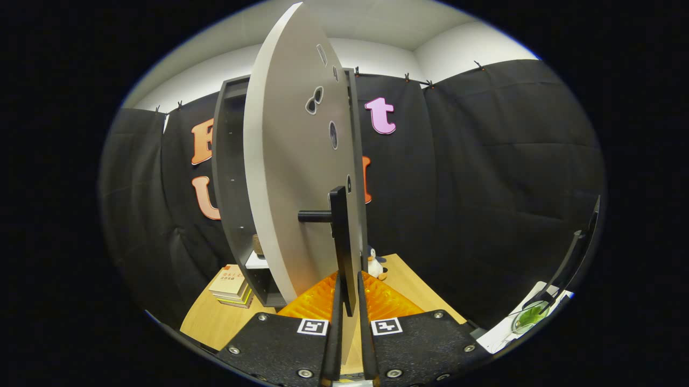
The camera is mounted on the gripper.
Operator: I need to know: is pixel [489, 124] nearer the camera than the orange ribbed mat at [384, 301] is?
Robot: no
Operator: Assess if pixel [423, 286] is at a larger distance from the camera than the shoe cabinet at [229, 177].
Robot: yes
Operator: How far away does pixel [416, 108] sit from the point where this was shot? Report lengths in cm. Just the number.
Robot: 77.8
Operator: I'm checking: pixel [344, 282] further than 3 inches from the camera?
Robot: yes
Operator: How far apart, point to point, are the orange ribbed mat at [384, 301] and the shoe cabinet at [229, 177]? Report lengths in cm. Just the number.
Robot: 36.1
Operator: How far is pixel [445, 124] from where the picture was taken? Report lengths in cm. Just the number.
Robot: 77.0
